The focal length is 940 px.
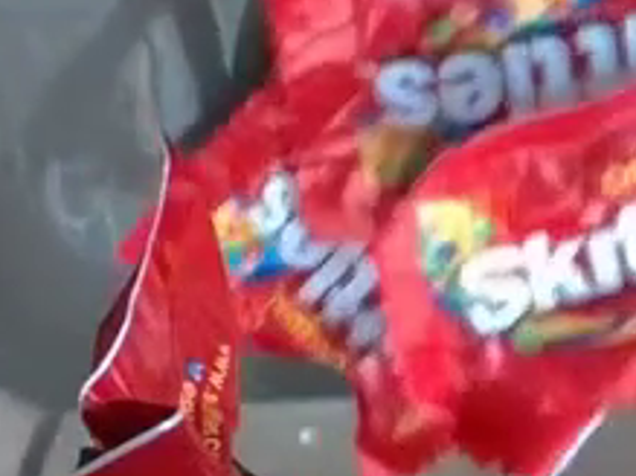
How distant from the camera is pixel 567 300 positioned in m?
0.152

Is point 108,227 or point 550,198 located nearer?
point 550,198

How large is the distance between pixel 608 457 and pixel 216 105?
0.360 ft

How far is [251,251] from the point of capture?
16.3 cm

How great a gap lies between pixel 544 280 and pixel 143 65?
0.255 ft

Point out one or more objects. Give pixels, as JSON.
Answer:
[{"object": "red candy packet", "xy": [158, 390]}]

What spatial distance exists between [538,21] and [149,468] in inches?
3.79

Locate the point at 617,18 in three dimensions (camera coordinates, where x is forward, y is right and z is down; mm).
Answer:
(149, 40, -30)

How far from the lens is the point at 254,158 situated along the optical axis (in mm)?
157

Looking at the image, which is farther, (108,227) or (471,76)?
(108,227)

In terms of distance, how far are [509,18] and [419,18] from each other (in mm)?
12

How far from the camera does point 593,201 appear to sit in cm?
14.8

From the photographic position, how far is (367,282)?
160mm

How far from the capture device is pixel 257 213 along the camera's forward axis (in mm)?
160

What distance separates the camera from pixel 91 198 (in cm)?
18.7

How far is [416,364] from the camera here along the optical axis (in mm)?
155

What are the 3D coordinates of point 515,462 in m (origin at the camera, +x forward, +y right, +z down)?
(0.153, 0.029, 0.035)
